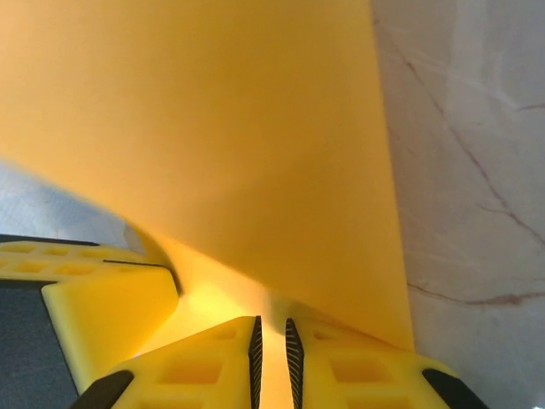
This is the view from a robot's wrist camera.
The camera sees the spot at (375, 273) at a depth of 2.8 in.
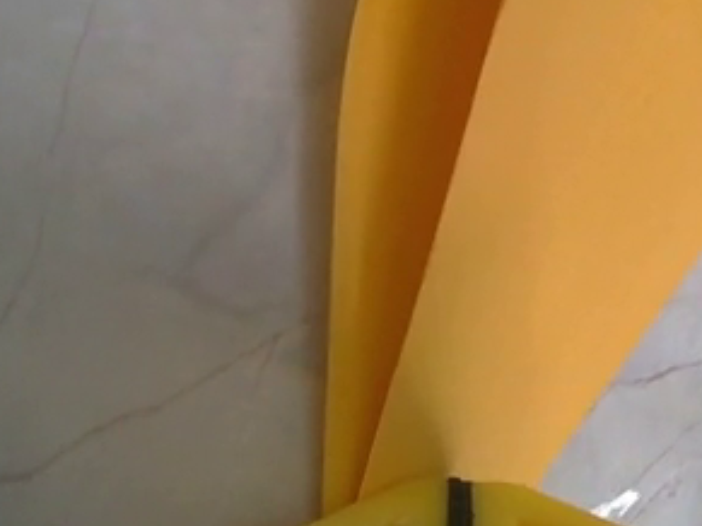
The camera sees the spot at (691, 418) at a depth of 4.7 in.
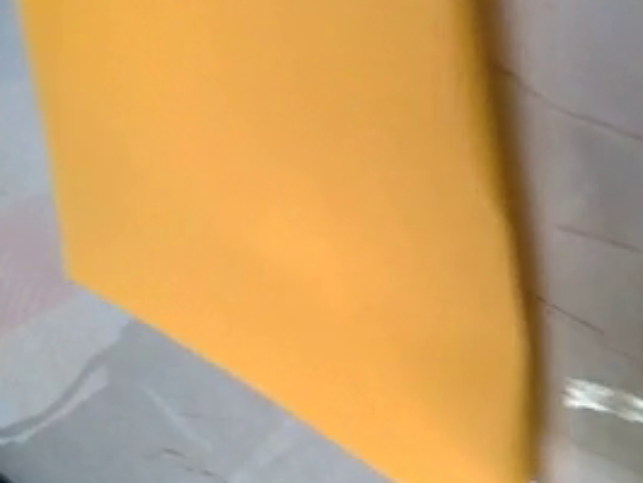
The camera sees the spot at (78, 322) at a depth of 8.7 in.
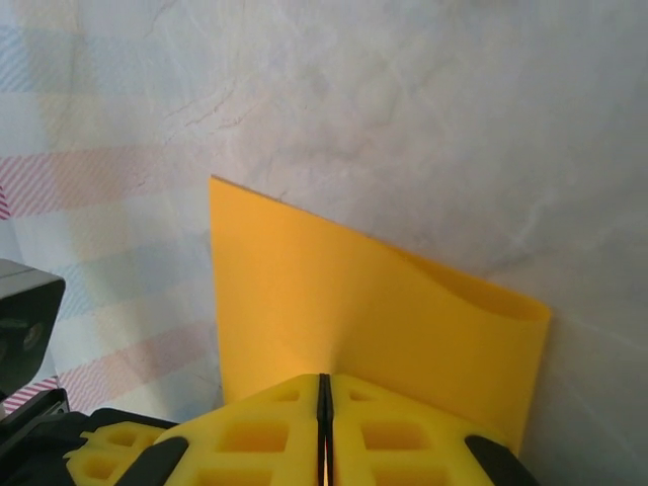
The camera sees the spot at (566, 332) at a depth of 2.1 in.
